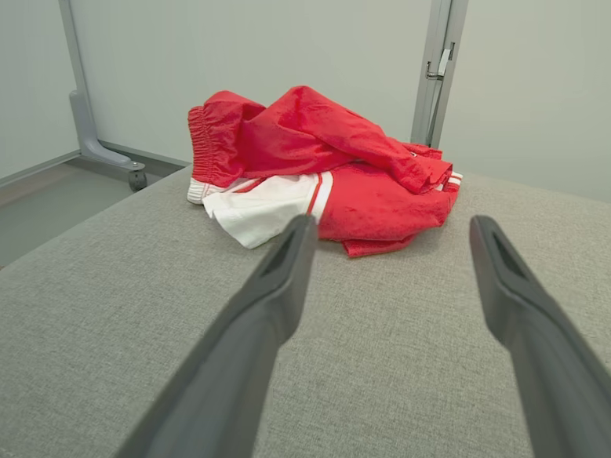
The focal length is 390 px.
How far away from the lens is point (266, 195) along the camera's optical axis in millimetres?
345

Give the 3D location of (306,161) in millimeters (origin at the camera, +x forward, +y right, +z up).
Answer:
(375, 2, 66)

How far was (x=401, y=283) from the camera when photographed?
0.291m

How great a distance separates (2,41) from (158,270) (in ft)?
3.198

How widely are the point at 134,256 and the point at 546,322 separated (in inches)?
13.23

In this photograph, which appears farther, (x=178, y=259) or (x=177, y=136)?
(x=177, y=136)

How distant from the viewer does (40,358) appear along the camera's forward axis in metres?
0.276

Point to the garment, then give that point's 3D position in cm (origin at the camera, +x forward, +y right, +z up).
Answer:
[325,165], at (37.6, 2.1, 6.3)

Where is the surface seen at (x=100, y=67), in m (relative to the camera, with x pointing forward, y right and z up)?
(1.105, -0.545, 0.436)

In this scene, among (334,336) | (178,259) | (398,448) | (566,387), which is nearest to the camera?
(566,387)

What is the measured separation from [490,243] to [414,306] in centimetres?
19.8

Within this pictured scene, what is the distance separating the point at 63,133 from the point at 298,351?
3.824 ft

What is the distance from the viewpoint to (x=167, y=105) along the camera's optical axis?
106.3 centimetres

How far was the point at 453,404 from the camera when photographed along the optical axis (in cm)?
21.9

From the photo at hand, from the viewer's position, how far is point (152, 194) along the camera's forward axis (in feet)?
1.407

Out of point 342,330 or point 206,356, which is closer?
point 206,356

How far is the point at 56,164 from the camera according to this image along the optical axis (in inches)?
46.08

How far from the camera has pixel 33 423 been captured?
0.243m
